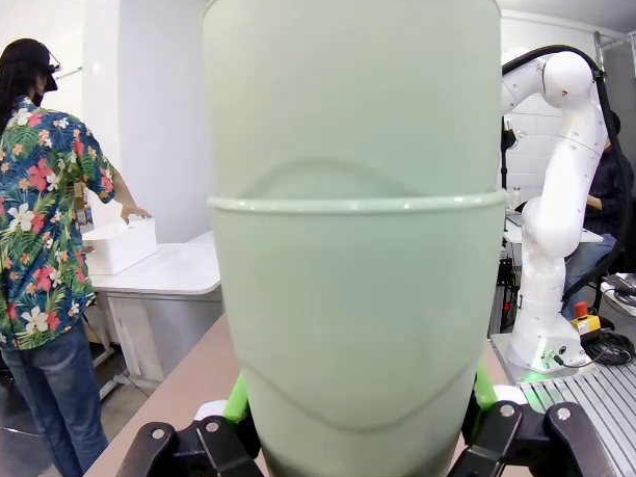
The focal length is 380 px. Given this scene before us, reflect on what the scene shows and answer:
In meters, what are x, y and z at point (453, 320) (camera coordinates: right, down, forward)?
(0.028, 0.017, 0.072)

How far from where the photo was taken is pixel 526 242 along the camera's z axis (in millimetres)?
782

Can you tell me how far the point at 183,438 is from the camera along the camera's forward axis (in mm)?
90

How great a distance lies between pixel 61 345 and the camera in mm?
872

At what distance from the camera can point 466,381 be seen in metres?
0.083

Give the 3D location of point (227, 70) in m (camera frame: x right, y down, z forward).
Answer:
(-0.017, -0.032, 0.065)

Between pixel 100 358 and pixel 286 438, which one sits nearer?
pixel 286 438

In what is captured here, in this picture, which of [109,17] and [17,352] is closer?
[17,352]

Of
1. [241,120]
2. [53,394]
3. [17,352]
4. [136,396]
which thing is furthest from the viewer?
[136,396]

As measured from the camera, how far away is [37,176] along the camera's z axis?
2.503 feet

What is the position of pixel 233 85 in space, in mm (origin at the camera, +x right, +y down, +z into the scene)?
(-16, -28, 65)

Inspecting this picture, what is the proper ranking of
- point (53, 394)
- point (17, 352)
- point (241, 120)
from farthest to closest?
point (53, 394), point (17, 352), point (241, 120)

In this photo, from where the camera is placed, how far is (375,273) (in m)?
0.065

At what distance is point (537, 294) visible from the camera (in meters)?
0.759

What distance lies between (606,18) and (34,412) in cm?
546.9

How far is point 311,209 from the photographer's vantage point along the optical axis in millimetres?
63

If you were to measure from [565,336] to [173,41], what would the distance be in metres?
2.765

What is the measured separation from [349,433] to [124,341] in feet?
7.970

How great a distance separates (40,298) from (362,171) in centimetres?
106.7

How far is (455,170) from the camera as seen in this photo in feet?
0.209

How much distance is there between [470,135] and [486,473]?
7.4 cm

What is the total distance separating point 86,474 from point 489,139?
1.893 feet

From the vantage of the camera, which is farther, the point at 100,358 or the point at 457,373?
the point at 100,358
